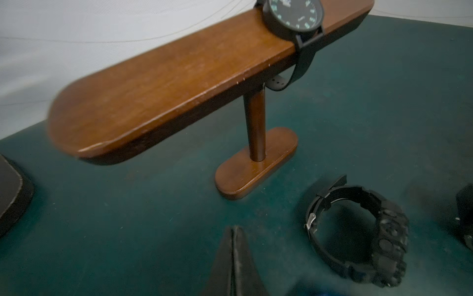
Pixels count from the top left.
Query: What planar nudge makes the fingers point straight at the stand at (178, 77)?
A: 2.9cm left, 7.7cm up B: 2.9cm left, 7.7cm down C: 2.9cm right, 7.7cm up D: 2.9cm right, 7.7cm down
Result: A
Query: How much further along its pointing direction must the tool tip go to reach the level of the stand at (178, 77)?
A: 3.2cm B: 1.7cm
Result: A
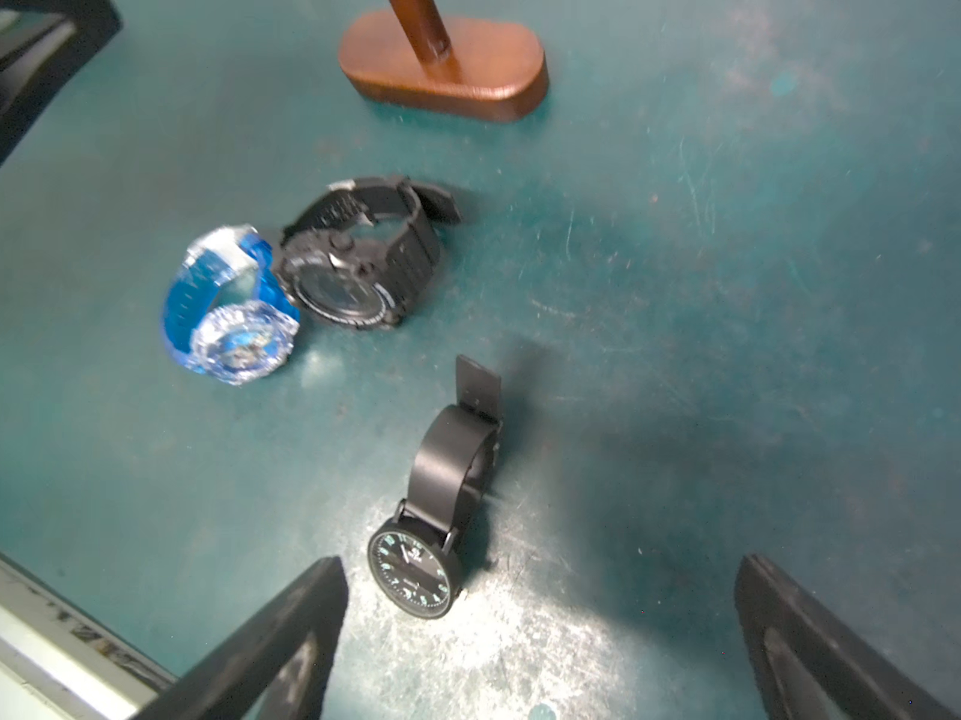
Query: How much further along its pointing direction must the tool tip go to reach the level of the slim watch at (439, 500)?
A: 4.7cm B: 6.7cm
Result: A
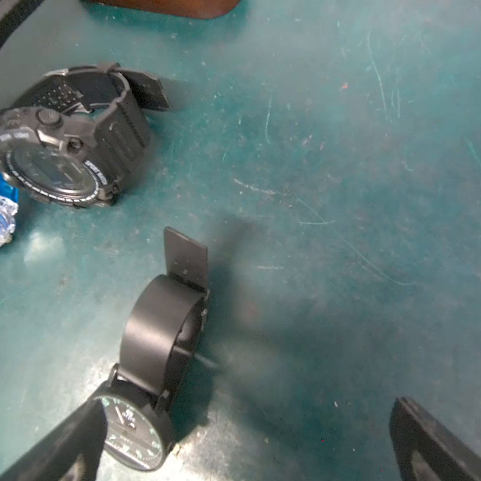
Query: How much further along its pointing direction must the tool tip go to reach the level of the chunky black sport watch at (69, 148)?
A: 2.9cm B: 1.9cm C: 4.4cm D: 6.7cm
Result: D
